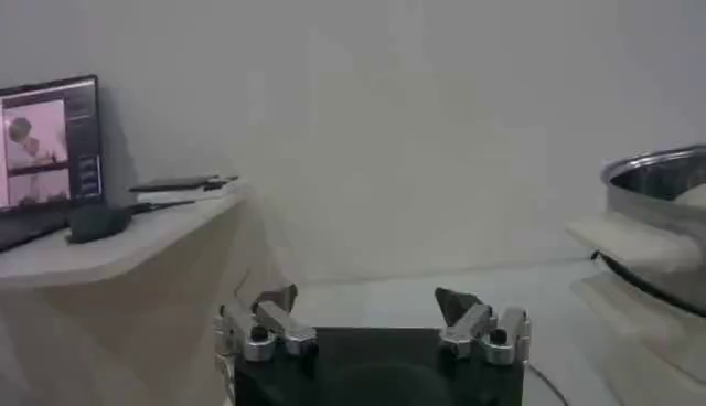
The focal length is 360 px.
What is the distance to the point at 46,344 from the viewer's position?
34.34 inches

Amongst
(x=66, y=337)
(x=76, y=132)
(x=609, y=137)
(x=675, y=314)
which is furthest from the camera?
(x=66, y=337)

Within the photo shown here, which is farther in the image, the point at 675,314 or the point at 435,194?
the point at 435,194

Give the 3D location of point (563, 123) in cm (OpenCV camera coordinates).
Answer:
(34.7, -13.1, 58.9)

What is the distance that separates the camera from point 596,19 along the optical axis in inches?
21.53

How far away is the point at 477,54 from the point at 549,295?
0.394m

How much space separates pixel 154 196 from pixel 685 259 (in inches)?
27.30

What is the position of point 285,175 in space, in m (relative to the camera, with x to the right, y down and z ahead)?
(-0.123, -0.052, 0.686)

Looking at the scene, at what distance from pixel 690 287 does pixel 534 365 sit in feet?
0.720

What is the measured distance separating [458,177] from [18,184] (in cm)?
82.3

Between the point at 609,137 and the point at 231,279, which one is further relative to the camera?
the point at 231,279

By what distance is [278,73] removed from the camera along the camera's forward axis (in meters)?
0.642

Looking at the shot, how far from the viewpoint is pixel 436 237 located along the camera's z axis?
2.192 ft

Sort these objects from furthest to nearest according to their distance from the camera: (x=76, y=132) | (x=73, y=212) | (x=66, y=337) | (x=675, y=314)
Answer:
(x=66, y=337) → (x=76, y=132) → (x=73, y=212) → (x=675, y=314)

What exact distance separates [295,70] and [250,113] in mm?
113

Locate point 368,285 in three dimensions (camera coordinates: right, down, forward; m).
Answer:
(0.035, 0.154, 0.685)

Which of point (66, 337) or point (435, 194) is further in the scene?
point (66, 337)

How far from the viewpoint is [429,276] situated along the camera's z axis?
0.674 metres

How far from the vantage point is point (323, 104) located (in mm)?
643

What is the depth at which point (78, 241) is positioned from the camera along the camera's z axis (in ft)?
1.543

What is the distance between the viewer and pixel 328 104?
2.105ft

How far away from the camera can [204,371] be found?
81.5 cm

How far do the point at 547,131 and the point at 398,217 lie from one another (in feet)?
0.941
